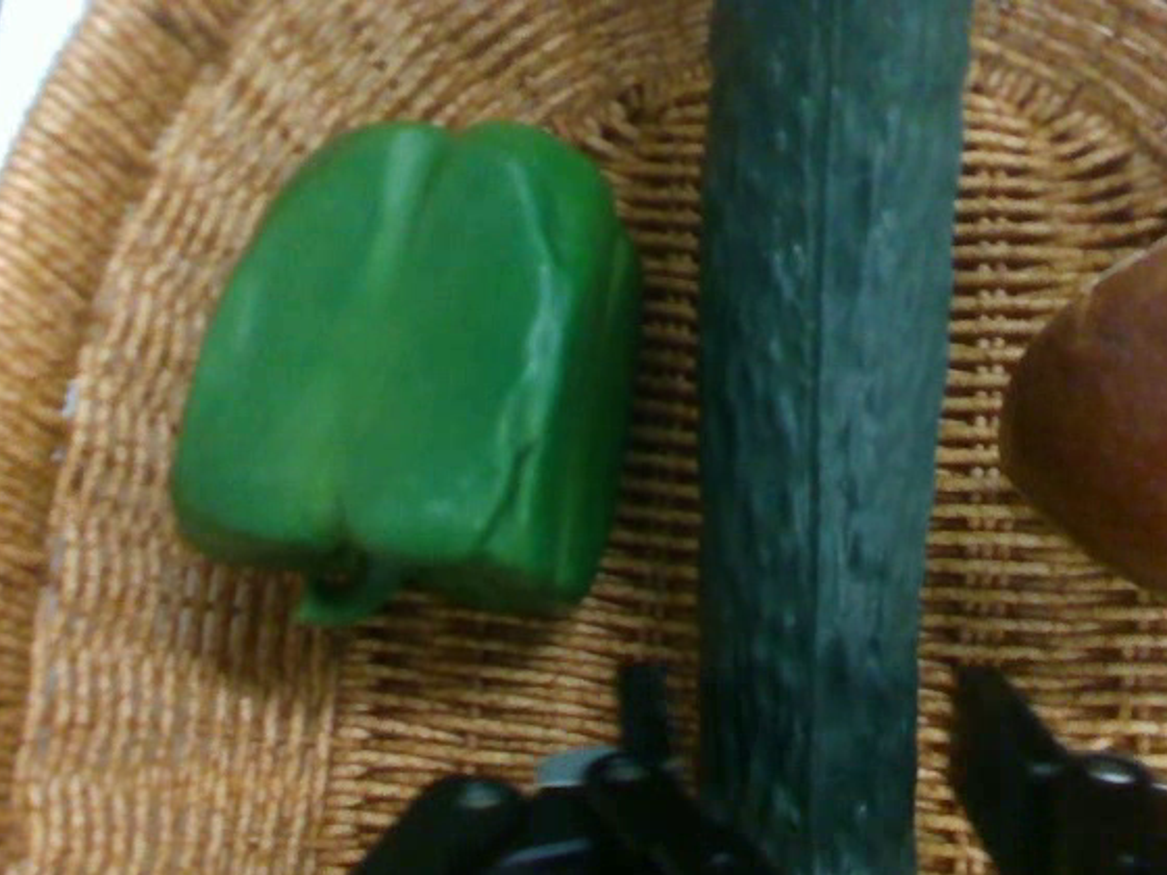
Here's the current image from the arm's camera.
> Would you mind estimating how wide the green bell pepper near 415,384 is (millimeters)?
75 millimeters
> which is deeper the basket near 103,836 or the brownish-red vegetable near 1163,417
The basket
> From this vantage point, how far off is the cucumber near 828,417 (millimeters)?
181 millimeters
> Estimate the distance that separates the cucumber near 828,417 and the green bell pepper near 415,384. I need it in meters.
0.068 meters
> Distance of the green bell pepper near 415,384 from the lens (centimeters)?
20.5 centimeters
